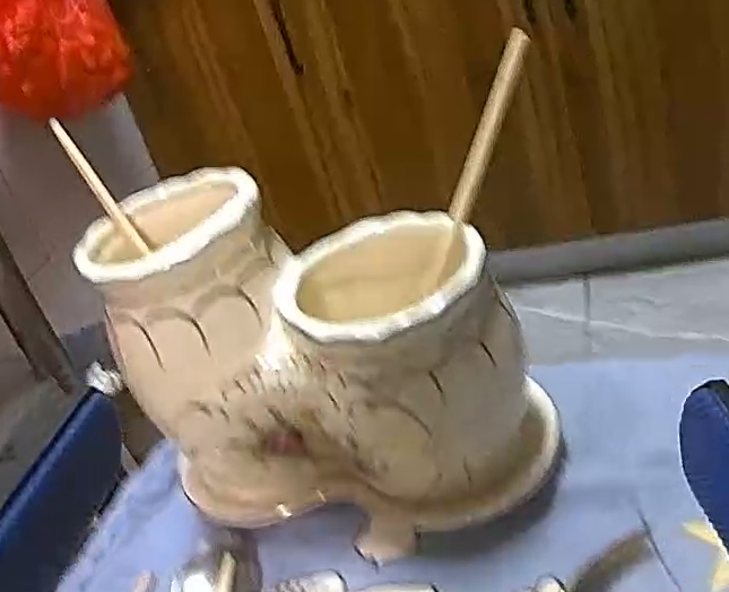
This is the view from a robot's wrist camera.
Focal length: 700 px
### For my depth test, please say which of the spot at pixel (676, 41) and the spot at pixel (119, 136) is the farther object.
The spot at pixel (119, 136).

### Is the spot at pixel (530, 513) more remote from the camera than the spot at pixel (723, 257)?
No.

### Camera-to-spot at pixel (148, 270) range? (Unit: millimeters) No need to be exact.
246 millimeters.

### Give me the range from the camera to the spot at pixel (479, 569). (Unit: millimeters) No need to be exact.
275 millimeters.

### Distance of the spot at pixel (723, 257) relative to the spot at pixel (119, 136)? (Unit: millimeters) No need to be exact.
1160 millimeters.

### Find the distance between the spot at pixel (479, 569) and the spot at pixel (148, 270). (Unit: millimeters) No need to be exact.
179 millimeters.

